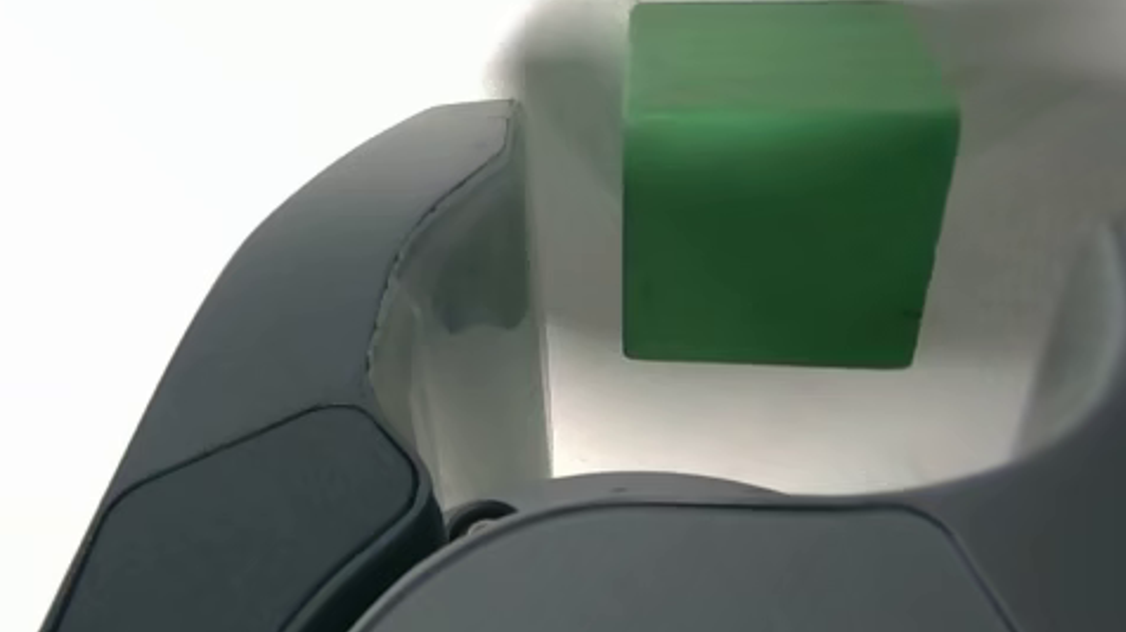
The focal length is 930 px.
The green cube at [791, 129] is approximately 3.7 centimeters in width.
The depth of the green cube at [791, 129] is 10.4 centimeters.
